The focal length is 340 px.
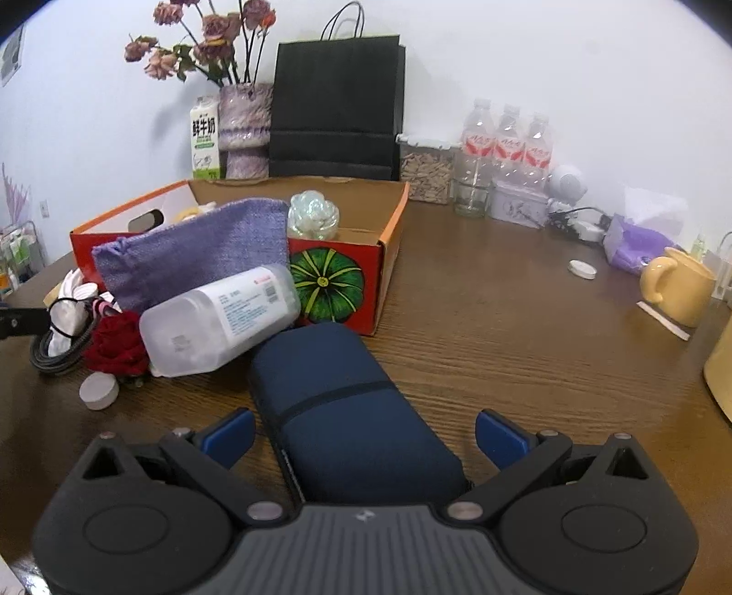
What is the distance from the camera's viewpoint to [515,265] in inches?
15.09

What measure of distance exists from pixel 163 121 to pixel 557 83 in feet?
3.287

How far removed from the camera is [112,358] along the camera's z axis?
0.177 meters

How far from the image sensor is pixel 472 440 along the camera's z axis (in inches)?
6.94

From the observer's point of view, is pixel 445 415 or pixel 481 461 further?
pixel 445 415

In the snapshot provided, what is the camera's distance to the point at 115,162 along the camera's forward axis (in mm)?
800

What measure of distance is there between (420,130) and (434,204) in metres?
0.188

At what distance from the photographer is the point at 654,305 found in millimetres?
334

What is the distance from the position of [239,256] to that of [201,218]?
3.9 cm

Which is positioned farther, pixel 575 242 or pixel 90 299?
pixel 575 242

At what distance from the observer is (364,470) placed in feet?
0.435

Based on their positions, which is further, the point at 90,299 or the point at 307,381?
the point at 90,299

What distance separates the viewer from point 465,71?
52.2 centimetres

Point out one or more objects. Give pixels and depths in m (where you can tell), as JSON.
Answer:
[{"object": "dark blue case", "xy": [348, 412], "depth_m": 0.155}, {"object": "yellow mug", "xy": [677, 285]}, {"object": "iridescent ornament", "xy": [314, 214], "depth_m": 0.351}, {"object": "seed jar", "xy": [428, 171], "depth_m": 0.572}]

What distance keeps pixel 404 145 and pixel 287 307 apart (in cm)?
49.2

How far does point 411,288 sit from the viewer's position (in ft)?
1.034

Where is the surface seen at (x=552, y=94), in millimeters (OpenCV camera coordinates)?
(382, -487, 495)

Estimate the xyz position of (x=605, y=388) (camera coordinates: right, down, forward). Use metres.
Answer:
(0.182, 0.044, 0.212)
